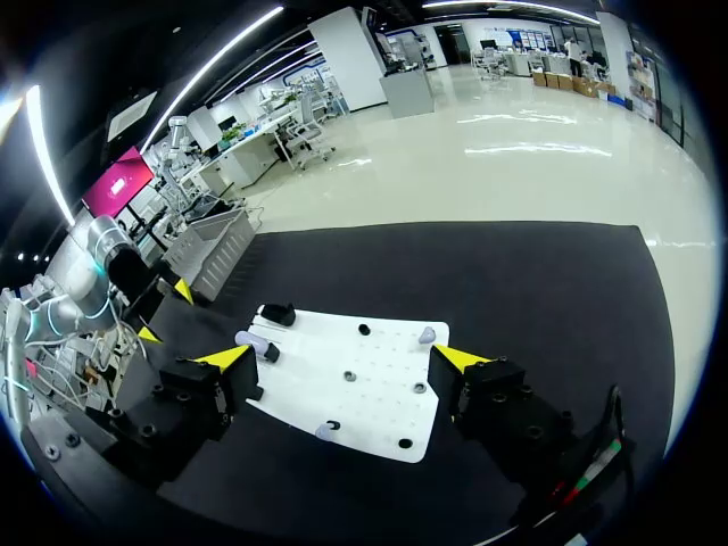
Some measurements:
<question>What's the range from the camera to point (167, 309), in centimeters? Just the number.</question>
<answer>54.1</answer>
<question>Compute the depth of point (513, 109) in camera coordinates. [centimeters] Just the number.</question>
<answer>226.5</answer>
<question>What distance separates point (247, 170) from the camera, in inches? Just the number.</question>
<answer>136.8</answer>
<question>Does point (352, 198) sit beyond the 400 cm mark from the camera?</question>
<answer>No.</answer>
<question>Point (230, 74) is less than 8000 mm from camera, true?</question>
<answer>Yes.</answer>
